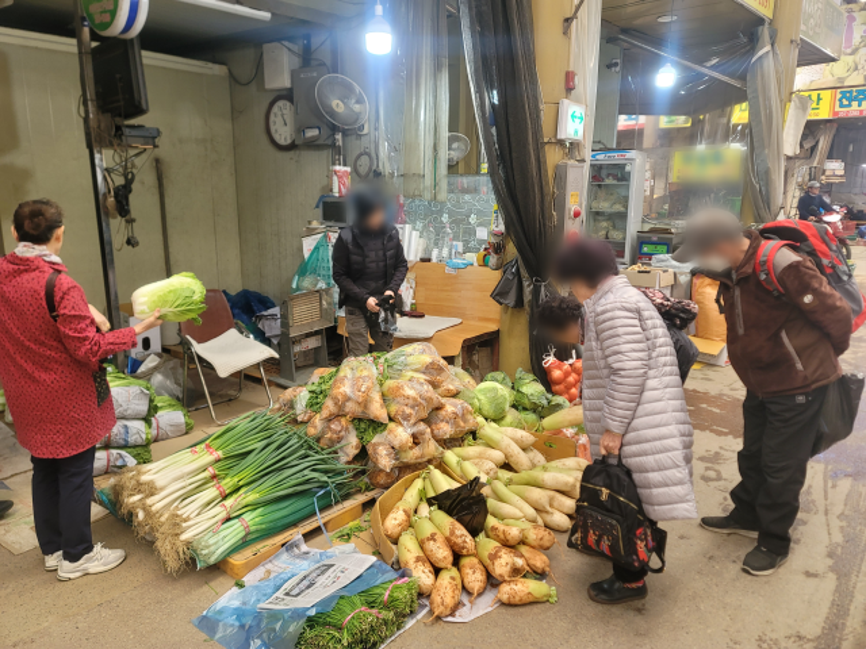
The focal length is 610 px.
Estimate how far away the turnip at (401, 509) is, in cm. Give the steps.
Edges: (423, 482), (385, 535)
Physical size ≈ 32.2 cm
Size in the image = sqrt((423 - 385)^2 + (535 - 482)^2) = 65 px
Distance = focal length * physical size / size in the image = 610 * 32.2 / 65 = 302.2 cm
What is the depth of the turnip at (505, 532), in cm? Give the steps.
Edges: (484, 523), (521, 541)
Physical size ≈ 19.1 cm
Size in the image = sqrt((521 - 484)^2 + (541 - 523)^2) = 41 px
Distance = focal length * physical size / size in the image = 610 * 19.1 / 41 = 284.2 cm
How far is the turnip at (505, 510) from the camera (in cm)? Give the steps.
Edges: (487, 504), (524, 518)
Physical size ≈ 20.0 cm
Size in the image = sqrt((524 - 487)^2 + (518 - 504)^2) = 40 px
Distance = focal length * physical size / size in the image = 610 * 20.0 / 40 = 305.0 cm
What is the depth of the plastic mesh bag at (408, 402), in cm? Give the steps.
Edges: (383, 399), (442, 399)
Physical size ≈ 33.6 cm
Size in the image = 442 - 383 = 59 px
Distance = focal length * physical size / size in the image = 610 * 33.6 / 59 = 347.4 cm
